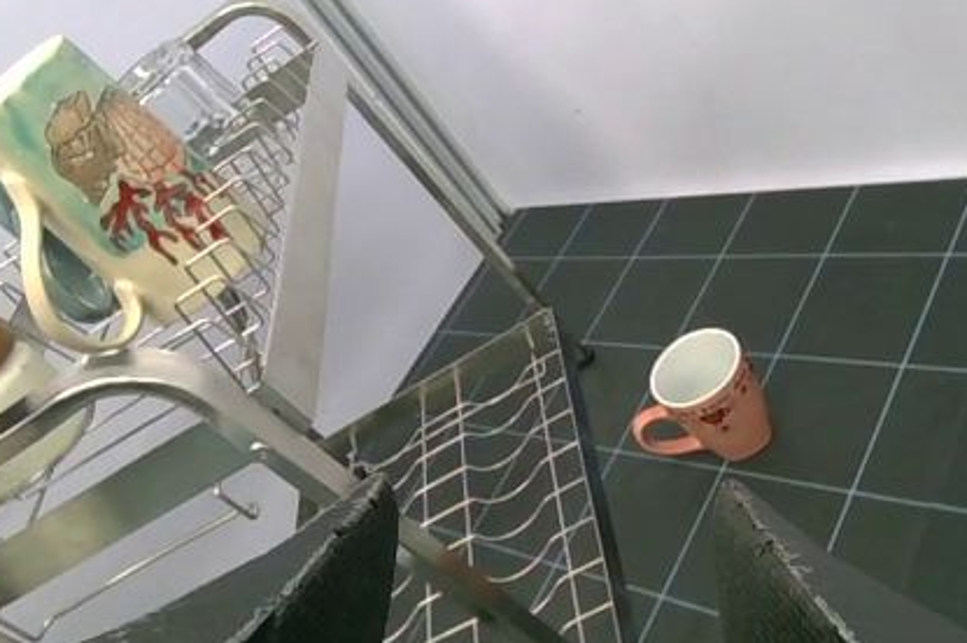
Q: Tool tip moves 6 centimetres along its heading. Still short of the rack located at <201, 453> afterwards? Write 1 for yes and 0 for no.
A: 1
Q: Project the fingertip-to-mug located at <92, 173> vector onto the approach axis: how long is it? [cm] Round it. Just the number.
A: 29
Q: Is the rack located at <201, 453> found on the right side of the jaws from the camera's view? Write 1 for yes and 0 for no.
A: 0
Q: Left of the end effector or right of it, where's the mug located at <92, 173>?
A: left
